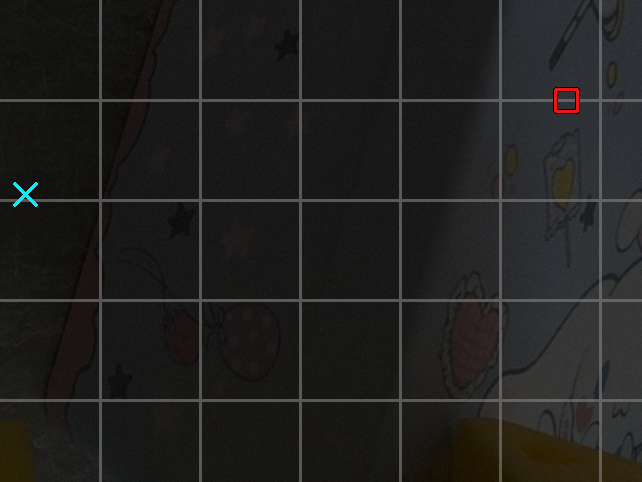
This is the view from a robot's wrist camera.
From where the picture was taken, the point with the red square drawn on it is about 3.9 inches away.
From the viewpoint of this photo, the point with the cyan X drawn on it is 4.6 inches away.
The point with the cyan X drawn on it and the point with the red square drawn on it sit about 3.5 inches from each other.
